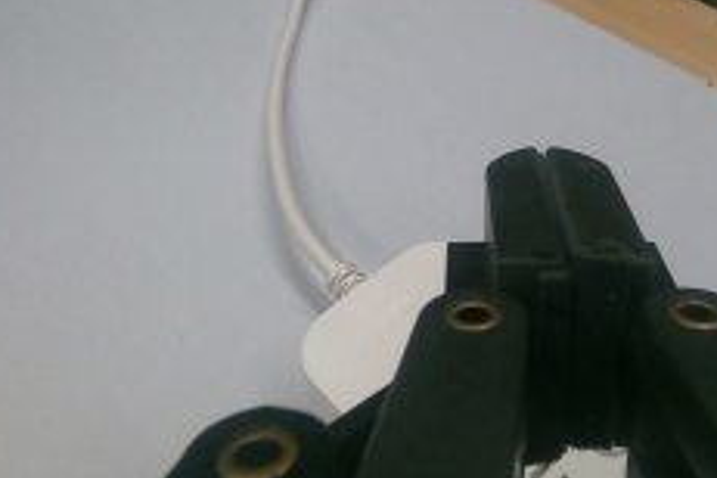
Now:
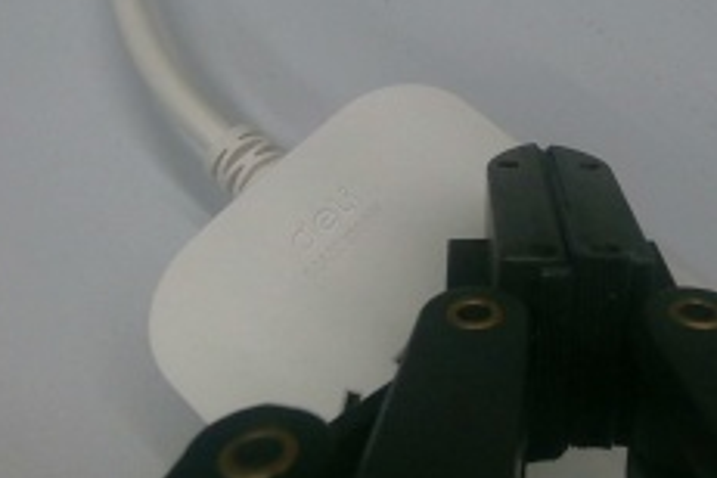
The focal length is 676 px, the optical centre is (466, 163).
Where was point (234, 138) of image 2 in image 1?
[342, 268]
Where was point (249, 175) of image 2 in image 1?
[350, 288]
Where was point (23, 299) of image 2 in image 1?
[214, 357]
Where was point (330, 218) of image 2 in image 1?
[395, 307]
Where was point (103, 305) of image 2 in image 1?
[259, 363]
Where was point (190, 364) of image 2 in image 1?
[322, 372]
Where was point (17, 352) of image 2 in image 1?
[210, 385]
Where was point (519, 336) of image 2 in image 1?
on the gripper
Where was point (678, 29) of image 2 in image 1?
hidden
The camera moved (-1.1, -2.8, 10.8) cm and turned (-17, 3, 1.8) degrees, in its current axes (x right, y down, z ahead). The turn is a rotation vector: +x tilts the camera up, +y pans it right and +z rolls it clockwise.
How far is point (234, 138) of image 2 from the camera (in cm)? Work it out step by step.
Match in image 1: (342, 268)
Lens distortion: small
With the camera's turn undone = (342, 268) rotated by (17, -3, -1.8) degrees = (305, 70)
Shift in x = 305 - 234 = 71 px
Pixels from centre = 305 - 466 = -161 px
Depth = (focal length * move right - pixels from centre * move ahead) / shift = (676 * (-1.1) - (-161) * 10.8) / 71 = (-743.6 - (-1738.8)) / 71 = 995.2 / 71 = 14.0 cm
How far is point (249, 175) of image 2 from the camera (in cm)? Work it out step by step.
Match in image 1: (350, 288)
Lens distortion: small
With the camera's turn undone = (350, 288) rotated by (17, -3, -1.8) degrees = (315, 90)
Shift in y = 90 - 175 = -85 px
Pixels from centre = 90 - 163 = -73 px
Depth = (focal length * move down - pixels from centre * move ahead) / shift = (676 * (-2.8) - (-73) * 10.8) / (-85) = (-1892.8 - (-788.4)) / (-85) = -1104.4 / (-85) = 13.0 cm
